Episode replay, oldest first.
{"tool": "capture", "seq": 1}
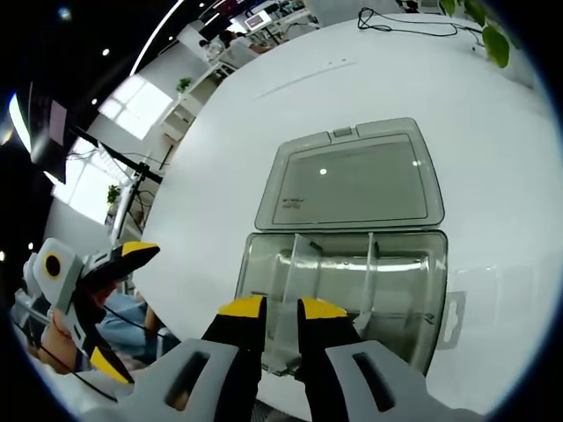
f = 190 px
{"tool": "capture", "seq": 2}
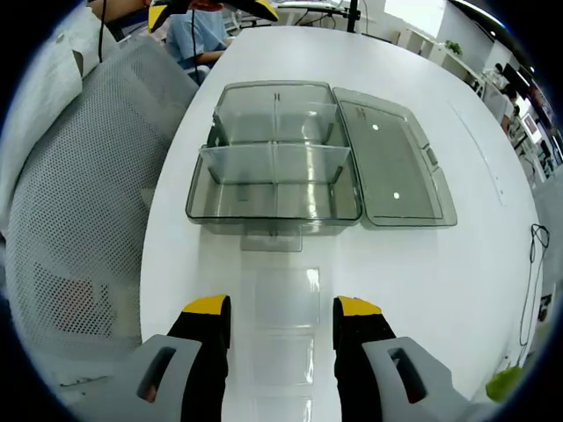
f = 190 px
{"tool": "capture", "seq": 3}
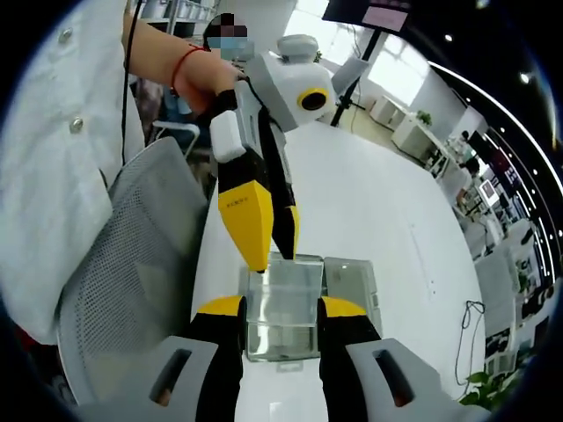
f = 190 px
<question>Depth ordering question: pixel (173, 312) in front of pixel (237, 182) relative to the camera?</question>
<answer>No</answer>
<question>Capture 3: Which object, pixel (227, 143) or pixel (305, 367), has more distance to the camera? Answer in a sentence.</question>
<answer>Measured from the camera, the farther of pixel (227, 143) and pixel (305, 367) is pixel (305, 367).</answer>
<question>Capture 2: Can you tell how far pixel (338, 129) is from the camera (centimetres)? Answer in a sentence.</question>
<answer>The estimated depth of pixel (338, 129) from the camera is 15.0 centimeters.</answer>
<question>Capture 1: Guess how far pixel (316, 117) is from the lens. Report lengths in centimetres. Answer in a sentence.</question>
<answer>Pixel (316, 117) sits 25.5 centimeters from the camera.</answer>
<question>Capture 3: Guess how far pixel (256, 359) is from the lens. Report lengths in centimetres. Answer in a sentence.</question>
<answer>Pixel (256, 359) has a depth from the camera of 17.9 centimeters.</answer>
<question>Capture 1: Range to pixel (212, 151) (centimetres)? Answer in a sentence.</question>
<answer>Looking through the camera, pixel (212, 151) is about 42.0 centimeters away.</answer>
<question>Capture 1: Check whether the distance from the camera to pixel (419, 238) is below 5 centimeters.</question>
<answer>No</answer>
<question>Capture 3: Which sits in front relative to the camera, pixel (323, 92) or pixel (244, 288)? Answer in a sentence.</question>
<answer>Of pixel (323, 92) and pixel (244, 288), nearest the camera position is pixel (323, 92).</answer>
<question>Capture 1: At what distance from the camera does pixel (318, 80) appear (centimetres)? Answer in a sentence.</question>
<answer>The depth of pixel (318, 80) is 30.2 centimeters.</answer>
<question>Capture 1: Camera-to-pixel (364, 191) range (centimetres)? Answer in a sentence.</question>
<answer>Seen from the camera, pixel (364, 191) lies at a depth of 14.6 centimeters.</answer>
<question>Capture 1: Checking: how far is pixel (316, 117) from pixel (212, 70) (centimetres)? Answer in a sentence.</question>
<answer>The estimated distance from pixel (212, 70) to pixel (316, 117) is 361.4 centimeters.</answer>
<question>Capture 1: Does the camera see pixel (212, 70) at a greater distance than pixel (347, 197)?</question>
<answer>Yes</answer>
